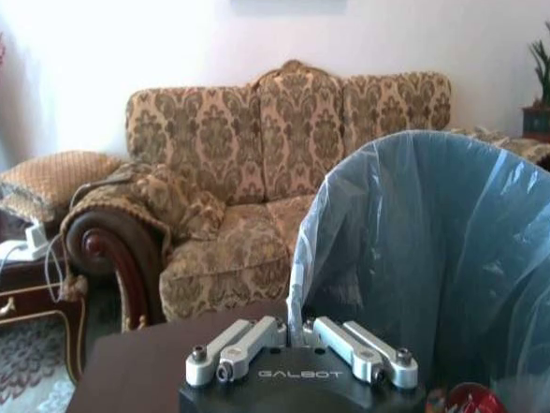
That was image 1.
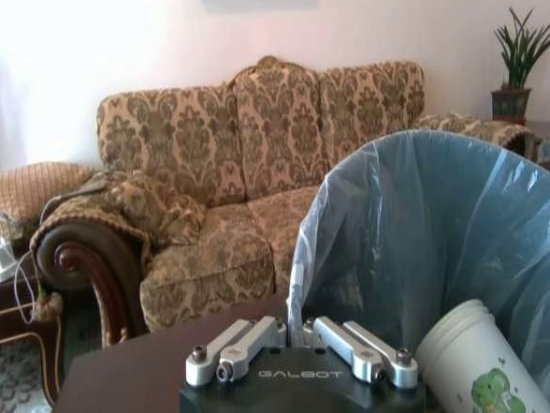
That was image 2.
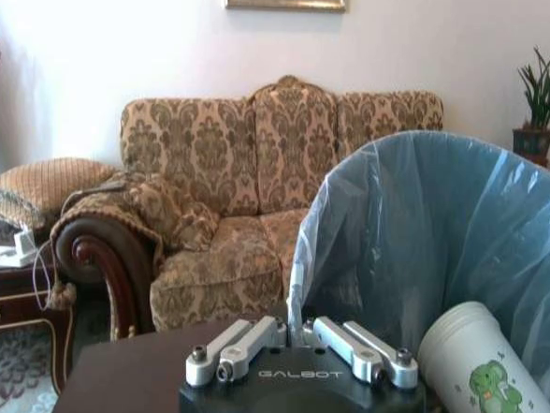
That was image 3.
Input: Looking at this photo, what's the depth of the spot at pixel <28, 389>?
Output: About 4.7 feet.
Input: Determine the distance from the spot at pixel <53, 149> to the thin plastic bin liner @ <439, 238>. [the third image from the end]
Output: About 7.6 feet.
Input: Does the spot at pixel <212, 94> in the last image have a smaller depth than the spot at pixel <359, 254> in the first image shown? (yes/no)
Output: No.
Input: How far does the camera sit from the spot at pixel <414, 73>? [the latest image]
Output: About 7.8 feet.
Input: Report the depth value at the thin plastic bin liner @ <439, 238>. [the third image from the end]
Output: About 0.8 feet.
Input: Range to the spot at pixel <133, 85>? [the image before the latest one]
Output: About 6.3 feet.
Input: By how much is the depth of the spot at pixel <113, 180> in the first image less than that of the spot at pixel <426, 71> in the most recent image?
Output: 3.2 feet.
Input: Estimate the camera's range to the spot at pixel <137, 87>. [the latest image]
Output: About 6.5 feet.
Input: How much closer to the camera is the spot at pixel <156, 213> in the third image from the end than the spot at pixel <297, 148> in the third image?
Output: 1.9 feet.
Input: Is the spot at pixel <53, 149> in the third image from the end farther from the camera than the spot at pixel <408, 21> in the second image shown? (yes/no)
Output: No.
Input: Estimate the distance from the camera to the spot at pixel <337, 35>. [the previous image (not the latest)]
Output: About 7.3 feet.
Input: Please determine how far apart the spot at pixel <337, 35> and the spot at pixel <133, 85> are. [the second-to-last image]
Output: About 4.7 feet.
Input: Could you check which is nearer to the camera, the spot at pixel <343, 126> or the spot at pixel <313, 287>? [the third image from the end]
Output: The spot at pixel <313, 287>.
